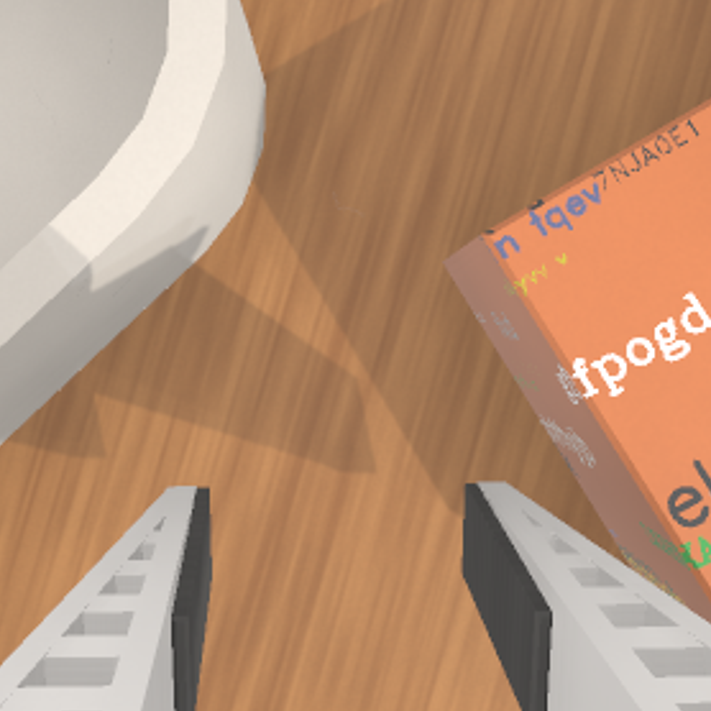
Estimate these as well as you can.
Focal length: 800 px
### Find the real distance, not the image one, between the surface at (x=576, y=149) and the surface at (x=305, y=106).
0.052 metres.

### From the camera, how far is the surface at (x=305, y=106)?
0.152 metres.

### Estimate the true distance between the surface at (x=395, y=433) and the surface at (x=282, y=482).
0.023 metres.

